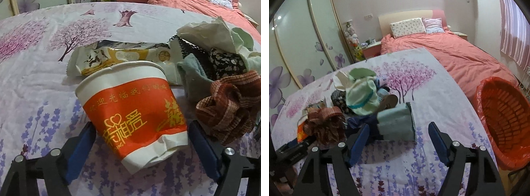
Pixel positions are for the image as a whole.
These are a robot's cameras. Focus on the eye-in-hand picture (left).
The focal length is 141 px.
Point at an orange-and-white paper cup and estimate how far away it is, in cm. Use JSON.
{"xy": [135, 112], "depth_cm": 9.5}
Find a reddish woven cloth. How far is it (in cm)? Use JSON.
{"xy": [235, 108], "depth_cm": 8.5}
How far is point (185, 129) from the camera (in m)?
0.102
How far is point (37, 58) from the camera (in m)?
0.183
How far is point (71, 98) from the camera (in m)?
0.146
